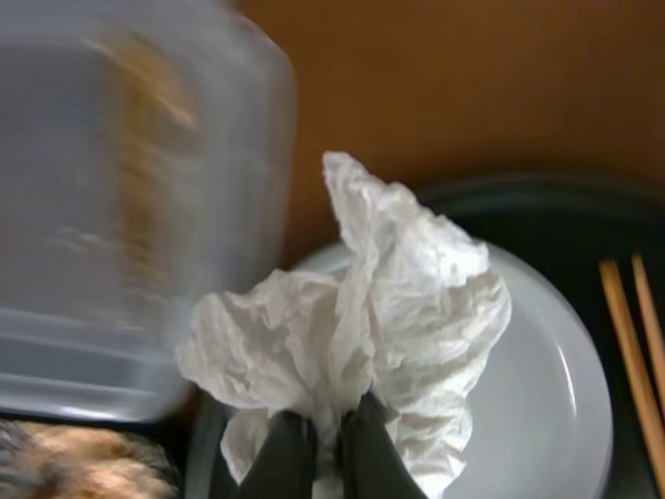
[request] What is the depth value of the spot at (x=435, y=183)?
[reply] 248mm.
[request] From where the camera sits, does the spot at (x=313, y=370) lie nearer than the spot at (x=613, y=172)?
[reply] Yes.
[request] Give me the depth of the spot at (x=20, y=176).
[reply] 269mm.
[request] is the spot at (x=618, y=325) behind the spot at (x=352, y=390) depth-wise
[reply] Yes.
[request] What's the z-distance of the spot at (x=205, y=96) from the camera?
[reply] 254mm.
